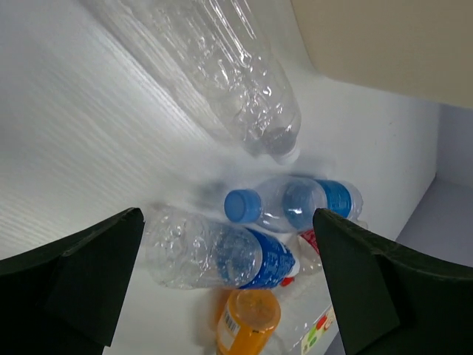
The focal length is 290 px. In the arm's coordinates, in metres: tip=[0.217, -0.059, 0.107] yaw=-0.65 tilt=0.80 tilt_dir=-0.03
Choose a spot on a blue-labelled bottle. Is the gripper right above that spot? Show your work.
Blue-labelled bottle: pixel (281, 205)
Spot straight below the gripper: (142, 156)
Error right in the picture ≈ 0.121 m
Error up in the picture ≈ -0.073 m
Picture right, in the arm's axes = (cos(yaw), sin(yaw)) = (cos(-0.65), sin(-0.65)) = (0.796, -0.605)
Picture up, in the arm's axes = (-sin(yaw), cos(yaw)) = (0.605, 0.796)
Move = error right × picture right + error up × picture up = 0.121 × (0.796, -0.605) + (-0.073) × (0.605, 0.796) = (0.052, -0.131) m
Goal = tip + move = (0.217, -0.059) + (0.052, -0.131) = (0.269, -0.190) m
Distance to move = √(0.052² + (-0.131)²) = 0.141 m
Lined up (within 0.02 m)? 0.141 ≥ 0.02, so no
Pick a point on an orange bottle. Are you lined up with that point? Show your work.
Orange bottle: pixel (250, 317)
Spot straight below the gripper: (142, 156)
Error right in the picture ≈ 0.072 m
Error up in the picture ≈ -0.196 m
Picture right, in the arm's axes = (cos(yaw), sin(yaw)) = (cos(-0.65), sin(-0.65)) = (0.796, -0.605)
Picture up, in the arm's axes = (-sin(yaw), cos(yaw)) = (0.605, 0.796)
Move = error right × picture right + error up × picture up = 0.072 × (0.796, -0.605) + (-0.196) × (0.605, 0.796) = (-0.061, -0.200) m
Goal = tip + move = (0.217, -0.059) + (-0.061, -0.200) = (0.156, -0.259) m
Distance to move = √((-0.061)² + (-0.200)²) = 0.209 m
Lined up (within 0.02 m)? 0.209 ≥ 0.02, so no
